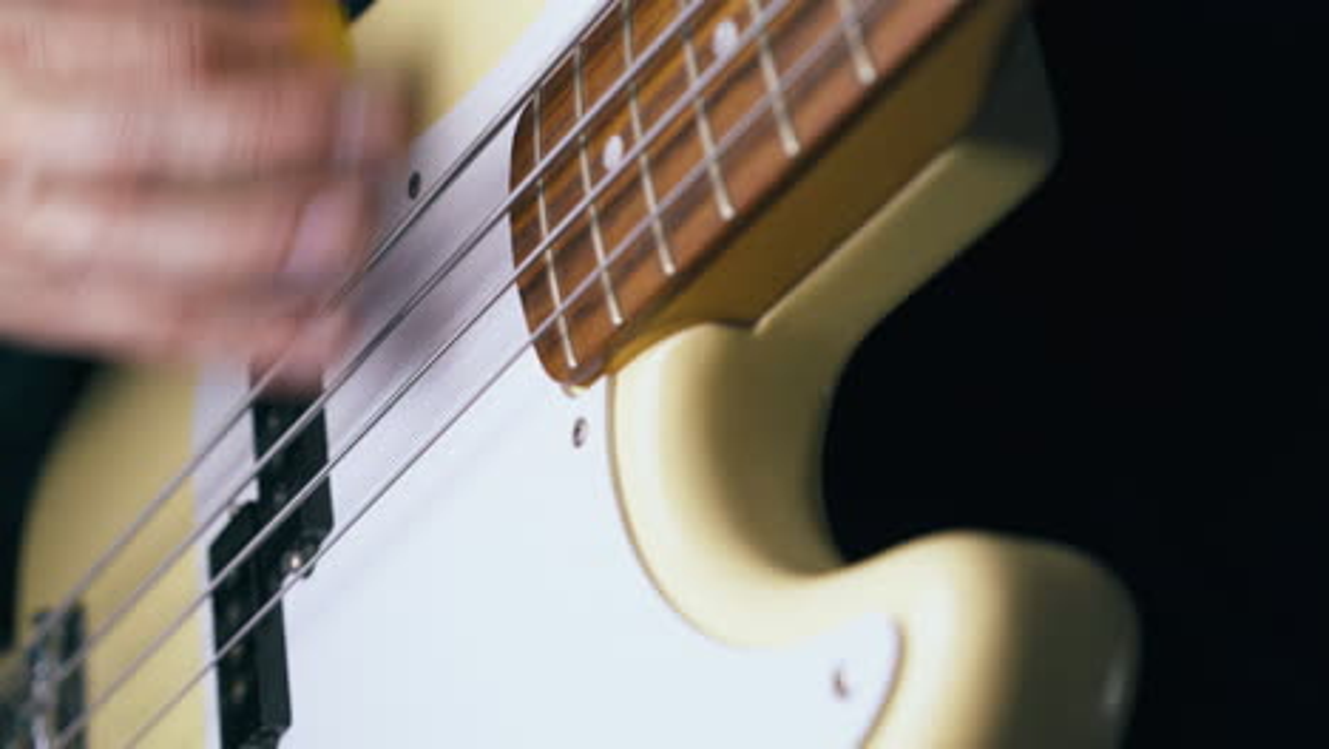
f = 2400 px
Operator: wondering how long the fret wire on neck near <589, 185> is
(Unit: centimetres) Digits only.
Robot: 5.8
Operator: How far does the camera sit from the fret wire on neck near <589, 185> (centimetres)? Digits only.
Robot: 50.2
